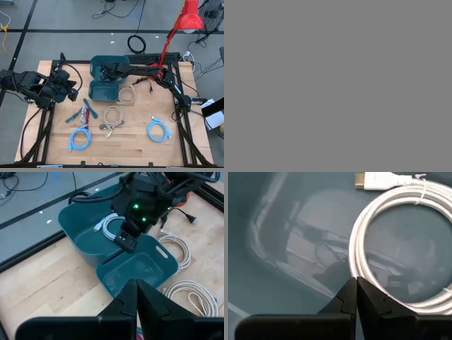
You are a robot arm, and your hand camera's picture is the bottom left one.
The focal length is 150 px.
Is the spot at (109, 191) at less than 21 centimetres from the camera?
No.

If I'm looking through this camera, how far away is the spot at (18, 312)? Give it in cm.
Roughly 42.1 centimetres.

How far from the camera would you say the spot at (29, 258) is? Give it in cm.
Roughly 49.6 centimetres.

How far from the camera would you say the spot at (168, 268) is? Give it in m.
Roughly 0.439 metres.

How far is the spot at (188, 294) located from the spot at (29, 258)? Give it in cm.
Roughly 50.8 centimetres.

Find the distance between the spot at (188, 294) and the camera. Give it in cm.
Roughly 43.6 centimetres.

